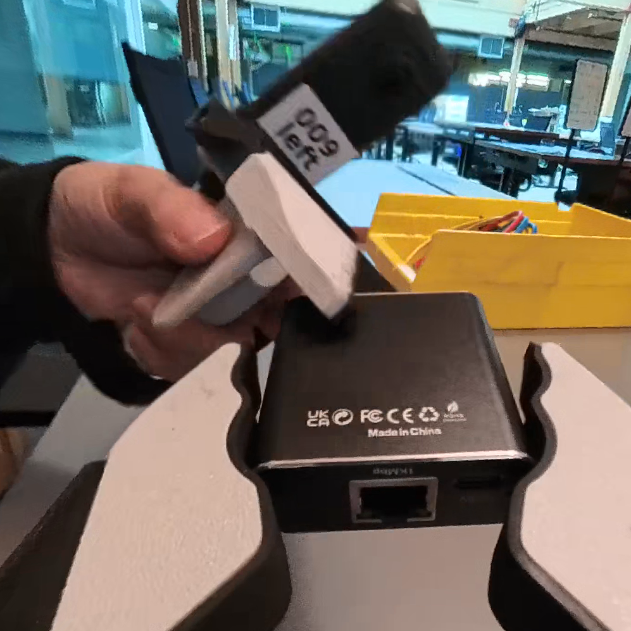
From the viewpoint of this shot, is the point at <206, 113> under 10 inches away? Yes or no? Yes
From the viewpoint of this shot, is the point at <54, 612> under 4 inches away? Yes or no? Yes
From the viewpoint of this shot, is the point at <31, 466> under 20 inches away? Yes or no? Yes
From the viewpoint of this shot, is the point at <54, 497> under 5 inches away? Yes or no? No
